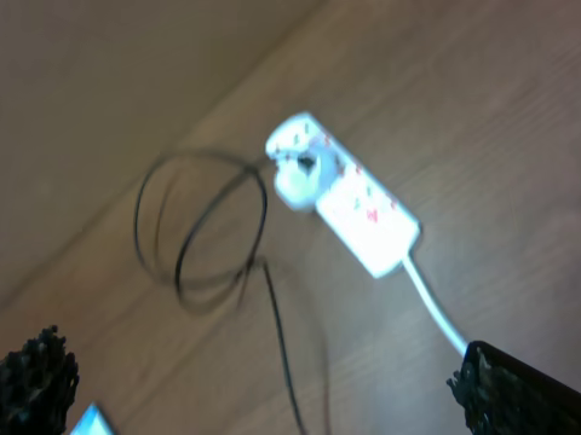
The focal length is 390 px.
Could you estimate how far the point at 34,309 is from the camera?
63.4 centimetres
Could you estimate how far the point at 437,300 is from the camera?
39.0 centimetres
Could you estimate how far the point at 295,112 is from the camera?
50.0 centimetres
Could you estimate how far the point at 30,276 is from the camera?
65.0 centimetres
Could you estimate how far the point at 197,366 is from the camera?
48.5 centimetres
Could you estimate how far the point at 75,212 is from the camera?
58.5 centimetres
